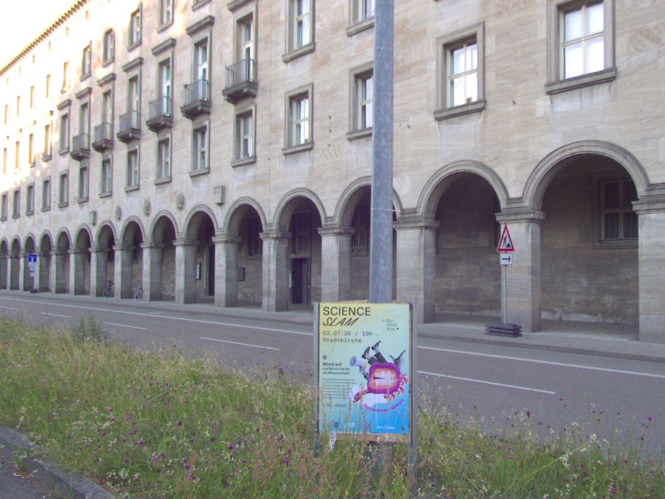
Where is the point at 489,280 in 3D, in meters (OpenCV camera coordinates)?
(5.74, 1.10, 18.62)

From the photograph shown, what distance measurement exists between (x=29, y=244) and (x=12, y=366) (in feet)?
143

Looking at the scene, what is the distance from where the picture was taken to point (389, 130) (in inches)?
140

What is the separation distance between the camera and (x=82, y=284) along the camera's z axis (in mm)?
37266

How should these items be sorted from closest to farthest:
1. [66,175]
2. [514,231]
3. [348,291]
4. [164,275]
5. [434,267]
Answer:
[514,231], [434,267], [348,291], [164,275], [66,175]

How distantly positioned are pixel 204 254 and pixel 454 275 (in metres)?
17.2

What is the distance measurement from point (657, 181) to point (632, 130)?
1.41 metres

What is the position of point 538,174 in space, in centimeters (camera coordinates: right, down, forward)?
(567, -202, 1407)

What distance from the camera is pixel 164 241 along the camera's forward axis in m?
35.3

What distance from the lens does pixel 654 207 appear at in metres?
12.1

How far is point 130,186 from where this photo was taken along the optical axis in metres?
31.7

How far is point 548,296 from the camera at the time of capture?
56.3 ft

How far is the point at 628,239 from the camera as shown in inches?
616

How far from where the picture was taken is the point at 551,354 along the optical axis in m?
11.4

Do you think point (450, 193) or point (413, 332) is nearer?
point (413, 332)

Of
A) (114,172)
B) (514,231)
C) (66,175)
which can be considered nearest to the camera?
(514,231)

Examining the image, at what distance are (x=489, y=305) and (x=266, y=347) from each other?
396 inches

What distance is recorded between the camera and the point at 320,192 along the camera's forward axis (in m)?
20.1

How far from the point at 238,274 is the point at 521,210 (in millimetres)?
14591

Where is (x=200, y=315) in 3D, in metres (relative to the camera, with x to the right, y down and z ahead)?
(-5.63, 2.75, 22.35)

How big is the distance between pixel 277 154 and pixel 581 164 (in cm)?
1174

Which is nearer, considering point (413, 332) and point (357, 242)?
point (413, 332)

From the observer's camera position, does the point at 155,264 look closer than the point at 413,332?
No
